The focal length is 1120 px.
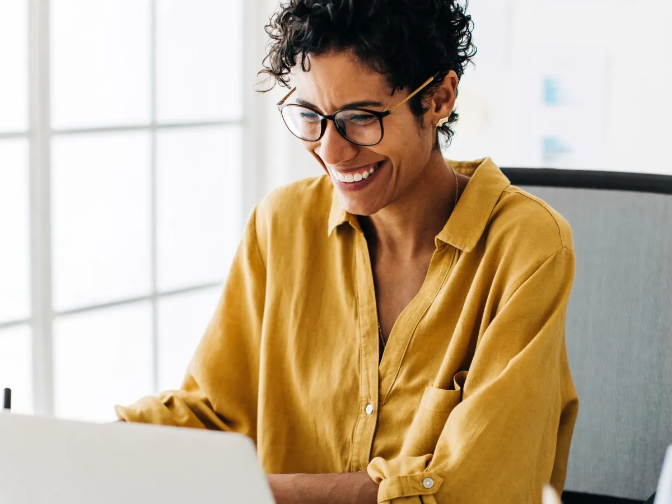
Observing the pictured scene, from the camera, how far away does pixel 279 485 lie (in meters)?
1.24

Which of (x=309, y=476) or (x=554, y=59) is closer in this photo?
(x=309, y=476)

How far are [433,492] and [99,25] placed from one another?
1.90 meters

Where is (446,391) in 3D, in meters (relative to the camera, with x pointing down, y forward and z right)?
(0.17, 1.34, 0.13)

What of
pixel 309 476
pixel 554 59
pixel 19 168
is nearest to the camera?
pixel 309 476

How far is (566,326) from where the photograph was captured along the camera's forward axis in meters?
1.69

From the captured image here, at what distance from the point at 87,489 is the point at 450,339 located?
23.6 inches

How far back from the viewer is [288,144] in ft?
10.9

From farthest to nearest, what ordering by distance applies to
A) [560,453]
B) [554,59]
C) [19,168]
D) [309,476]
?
1. [554,59]
2. [19,168]
3. [560,453]
4. [309,476]

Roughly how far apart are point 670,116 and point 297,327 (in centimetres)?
174

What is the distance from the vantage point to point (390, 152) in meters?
1.43

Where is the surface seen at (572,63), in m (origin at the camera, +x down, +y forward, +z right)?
(-0.52, 3.06, 0.65)

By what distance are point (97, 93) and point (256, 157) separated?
0.69 metres

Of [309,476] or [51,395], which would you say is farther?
[51,395]

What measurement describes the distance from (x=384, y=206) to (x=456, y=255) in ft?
0.38

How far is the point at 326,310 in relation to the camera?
1.56 m

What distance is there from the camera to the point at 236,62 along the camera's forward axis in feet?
10.8

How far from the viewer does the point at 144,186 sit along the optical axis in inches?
117

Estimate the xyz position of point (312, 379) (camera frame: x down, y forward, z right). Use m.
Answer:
(0.17, 1.53, -0.03)

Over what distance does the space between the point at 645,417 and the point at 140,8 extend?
183 centimetres

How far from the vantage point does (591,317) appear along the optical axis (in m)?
1.67

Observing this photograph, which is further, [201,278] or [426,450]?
[201,278]

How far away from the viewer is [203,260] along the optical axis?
3.22 metres
